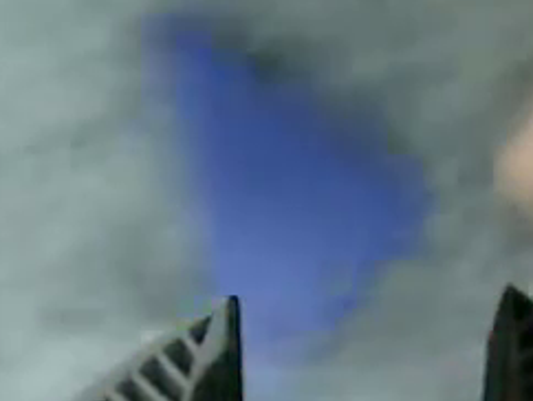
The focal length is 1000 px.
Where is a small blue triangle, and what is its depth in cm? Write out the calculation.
Location: (300, 199)
Endpoints: (192, 195), (385, 150)
Size in pixels = √((385 - 192)² + (195 - 150)²) = 198 px
Real size ≈ 3.1 cm
Distance = focal length × real size / size in pixels = 1000 × 3.1 / 198 = 15.7 cm
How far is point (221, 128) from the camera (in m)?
0.152
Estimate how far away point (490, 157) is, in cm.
15.0
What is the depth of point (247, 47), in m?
0.151
